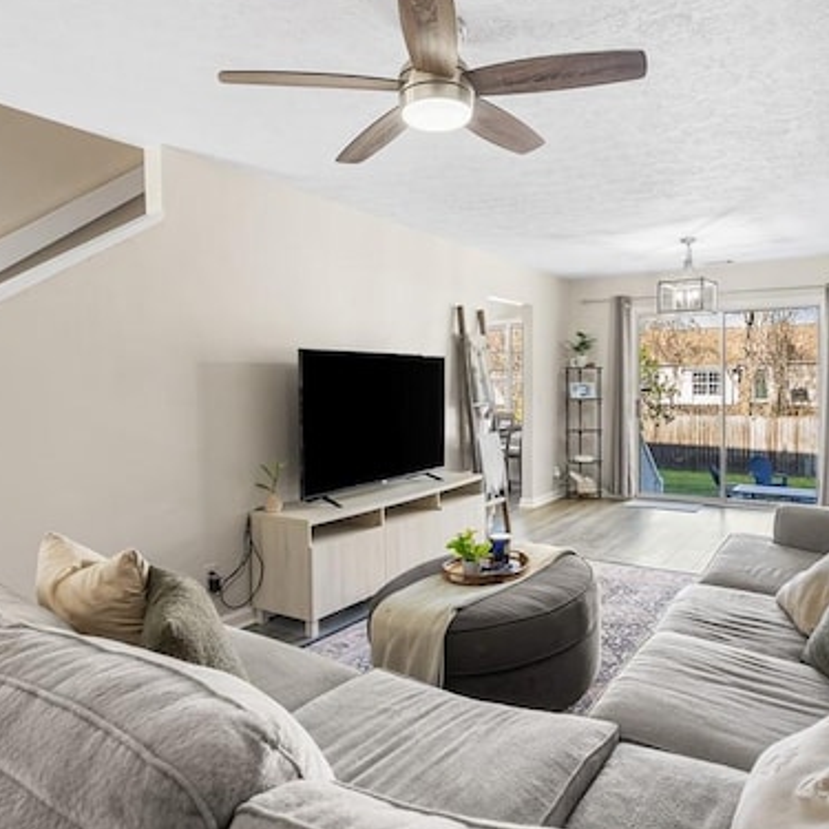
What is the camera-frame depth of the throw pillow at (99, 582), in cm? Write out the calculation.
Edge pixels: (35, 576), (146, 599)
Physical size across the view ≈ 27.4 cm
Apparent size = √((146 - 35)² + (599 - 576)²) = 113 px
Focal length ≈ 640 px
Depth = focal length × physical size / apparent size = 640 × 27.4 / 113 = 155.2 cm
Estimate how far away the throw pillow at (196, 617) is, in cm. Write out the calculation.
Edge pixels: (141, 639), (245, 671)
Physical size across the view ≈ 25.4 cm
Apparent size = √((245 - 141)² + (671 - 639)²) = 109 px
Depth = focal length × physical size / apparent size = 640 × 25.4 / 109 = 149.1 cm
